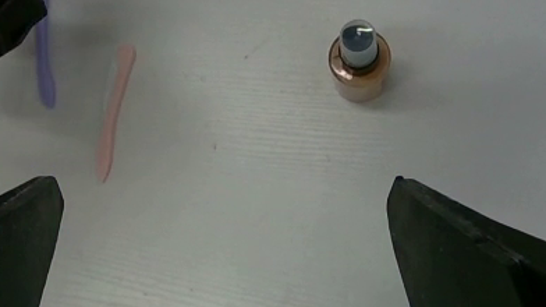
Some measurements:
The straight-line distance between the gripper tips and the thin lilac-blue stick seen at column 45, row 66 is 32.3 cm.
